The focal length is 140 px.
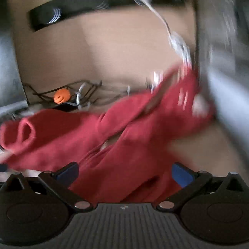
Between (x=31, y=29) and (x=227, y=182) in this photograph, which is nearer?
(x=227, y=182)

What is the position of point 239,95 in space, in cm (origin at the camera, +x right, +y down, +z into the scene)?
(27.0, -7.1, 25.4)

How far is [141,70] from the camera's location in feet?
1.455

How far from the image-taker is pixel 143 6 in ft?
1.036

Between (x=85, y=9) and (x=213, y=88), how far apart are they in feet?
1.426

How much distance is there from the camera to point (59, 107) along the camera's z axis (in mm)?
413

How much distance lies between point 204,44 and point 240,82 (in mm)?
169

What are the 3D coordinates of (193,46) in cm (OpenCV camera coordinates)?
(22.6, -25.9, 38.7)

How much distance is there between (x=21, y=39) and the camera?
0.319m

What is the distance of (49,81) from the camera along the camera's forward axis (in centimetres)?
42.6

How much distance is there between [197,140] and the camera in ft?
0.904

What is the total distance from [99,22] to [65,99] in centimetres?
25.4

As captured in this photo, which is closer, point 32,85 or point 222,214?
point 222,214

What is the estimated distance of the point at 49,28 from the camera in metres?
0.323

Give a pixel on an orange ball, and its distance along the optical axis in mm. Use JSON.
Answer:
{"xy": [61, 96], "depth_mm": 409}

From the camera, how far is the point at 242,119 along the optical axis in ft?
0.839

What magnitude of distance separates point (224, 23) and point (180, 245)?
1.327 ft

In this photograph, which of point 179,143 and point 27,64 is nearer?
point 179,143
